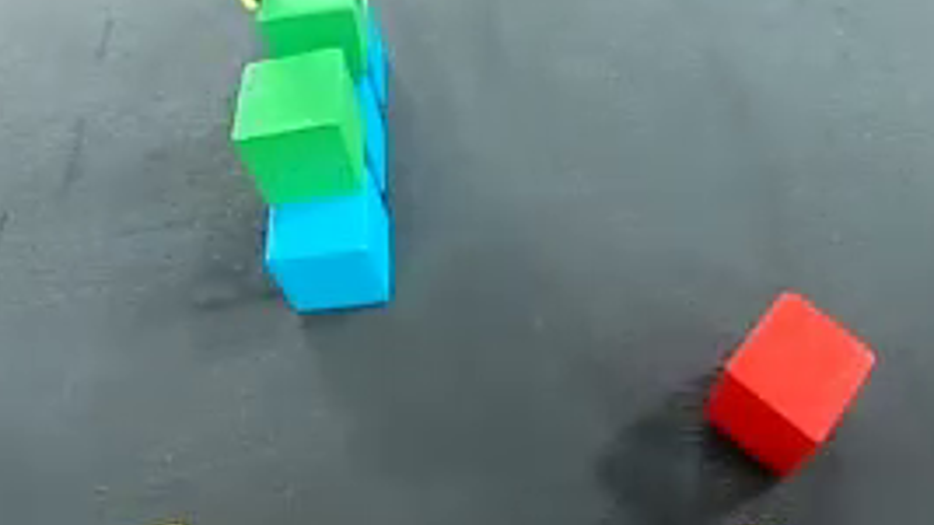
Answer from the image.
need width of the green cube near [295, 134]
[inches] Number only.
1.3
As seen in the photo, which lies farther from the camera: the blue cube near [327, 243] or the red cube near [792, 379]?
blue cube
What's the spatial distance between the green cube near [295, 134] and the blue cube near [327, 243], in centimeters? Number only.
3.2
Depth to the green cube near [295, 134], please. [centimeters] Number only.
18.6
